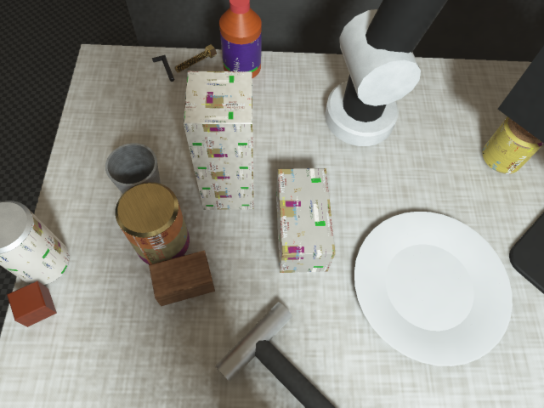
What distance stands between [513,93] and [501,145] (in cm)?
12.6

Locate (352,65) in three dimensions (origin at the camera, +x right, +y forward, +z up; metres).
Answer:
(0.110, 0.617, 0.189)

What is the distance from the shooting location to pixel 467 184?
0.700m

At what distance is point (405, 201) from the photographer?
68.3 cm

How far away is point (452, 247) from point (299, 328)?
250 millimetres

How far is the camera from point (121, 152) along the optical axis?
608 mm

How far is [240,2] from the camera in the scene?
0.674 metres

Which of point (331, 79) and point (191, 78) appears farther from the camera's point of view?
point (331, 79)

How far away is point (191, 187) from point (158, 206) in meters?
0.142

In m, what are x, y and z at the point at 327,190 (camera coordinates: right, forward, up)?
(0.075, 0.606, 0.018)

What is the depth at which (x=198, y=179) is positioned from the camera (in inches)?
23.17

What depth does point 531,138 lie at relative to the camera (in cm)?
62.7

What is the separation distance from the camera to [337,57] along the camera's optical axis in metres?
0.815

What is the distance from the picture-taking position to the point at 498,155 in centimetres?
68.2

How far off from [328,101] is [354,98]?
0.062m

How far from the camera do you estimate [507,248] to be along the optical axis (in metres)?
0.652

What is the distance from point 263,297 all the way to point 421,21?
0.401 metres

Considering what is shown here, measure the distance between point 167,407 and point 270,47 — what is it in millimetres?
947

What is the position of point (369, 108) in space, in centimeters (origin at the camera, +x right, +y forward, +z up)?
(14.6, 67.6, 14.4)
